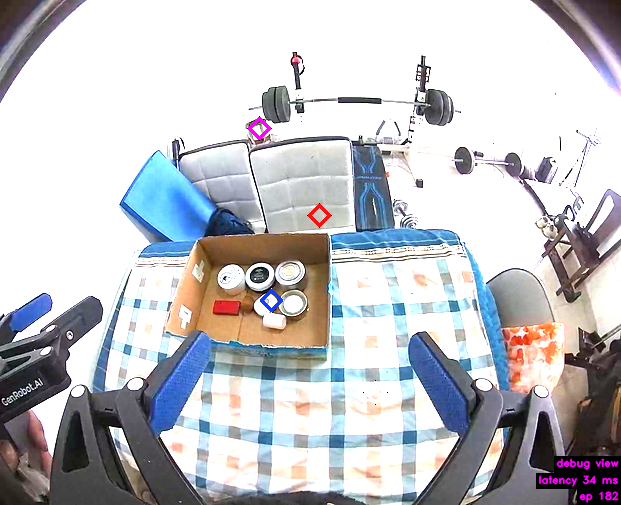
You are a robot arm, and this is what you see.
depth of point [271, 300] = 1.8 feet
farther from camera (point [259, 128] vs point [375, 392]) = point [259, 128]
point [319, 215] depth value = 3.4 feet
